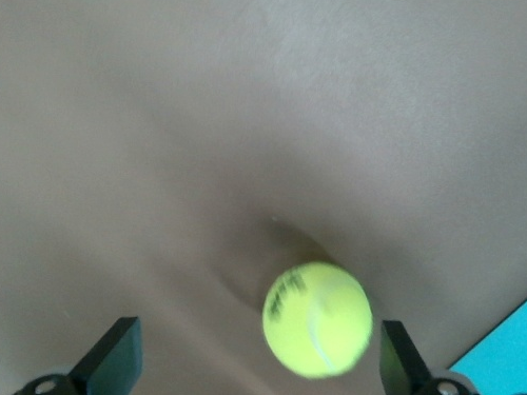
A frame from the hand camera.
What is the distance that the fingertips are from the yellow-green tennis ball?

6.9 cm

